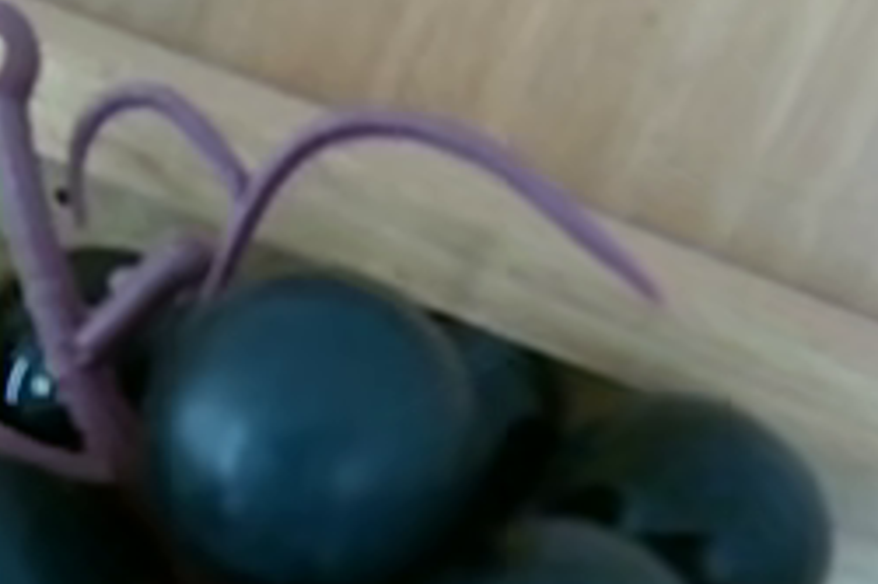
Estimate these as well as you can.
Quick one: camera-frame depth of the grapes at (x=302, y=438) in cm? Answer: 7.3 centimetres
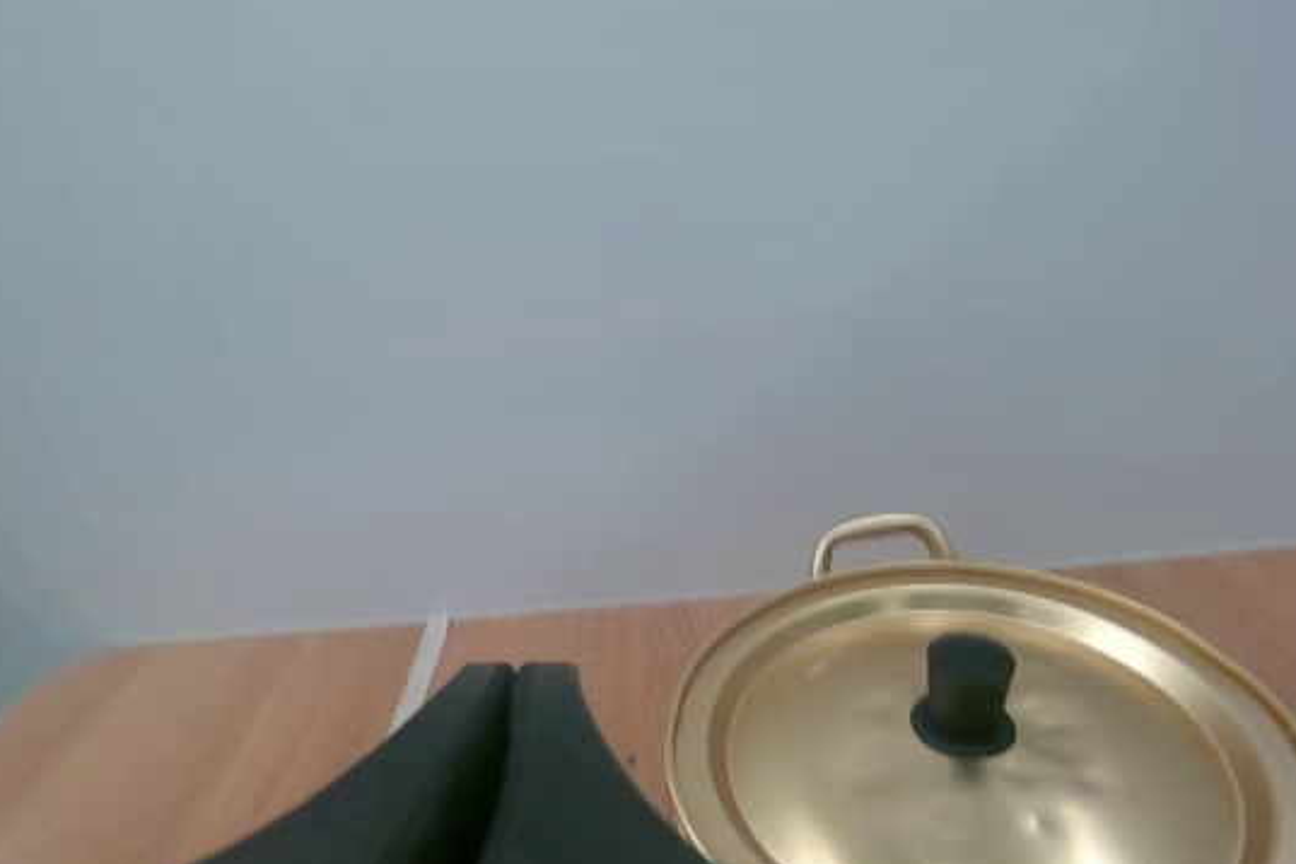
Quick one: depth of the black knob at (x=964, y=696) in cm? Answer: 24.7 centimetres
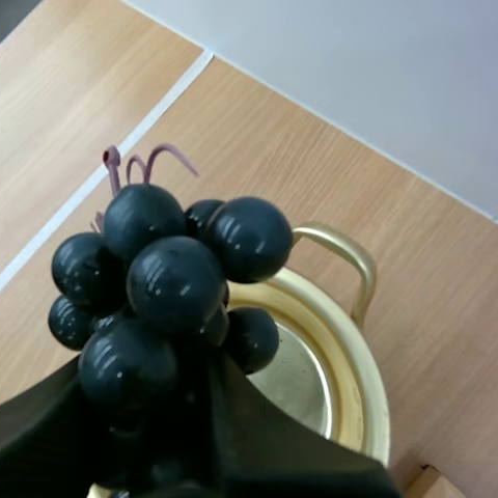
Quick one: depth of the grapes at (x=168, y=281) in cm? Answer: 9.0 centimetres
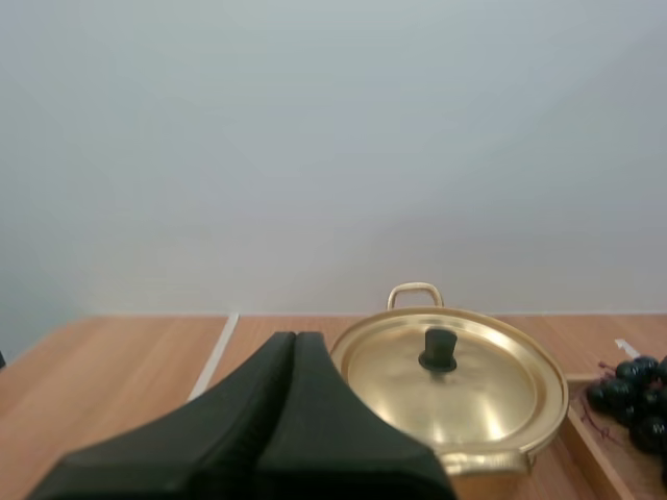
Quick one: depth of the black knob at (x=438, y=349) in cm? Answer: 28.4 centimetres
